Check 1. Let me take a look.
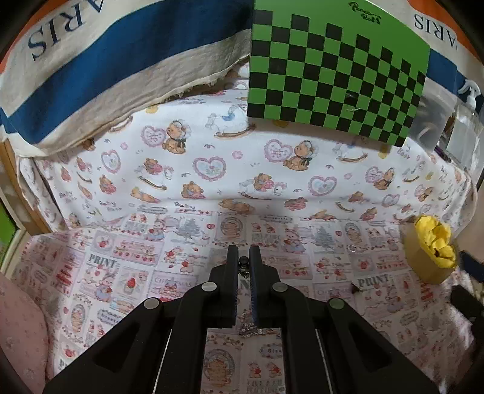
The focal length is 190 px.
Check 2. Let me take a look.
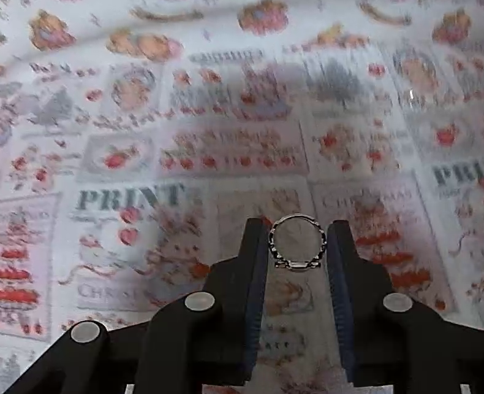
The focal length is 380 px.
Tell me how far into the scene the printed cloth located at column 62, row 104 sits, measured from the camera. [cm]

21.4

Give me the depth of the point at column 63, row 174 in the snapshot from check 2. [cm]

18.3

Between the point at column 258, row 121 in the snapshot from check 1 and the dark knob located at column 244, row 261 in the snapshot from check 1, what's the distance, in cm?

12.4

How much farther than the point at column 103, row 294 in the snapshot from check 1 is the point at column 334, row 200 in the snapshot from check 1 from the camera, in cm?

7.5

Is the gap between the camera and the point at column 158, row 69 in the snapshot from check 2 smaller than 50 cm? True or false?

True

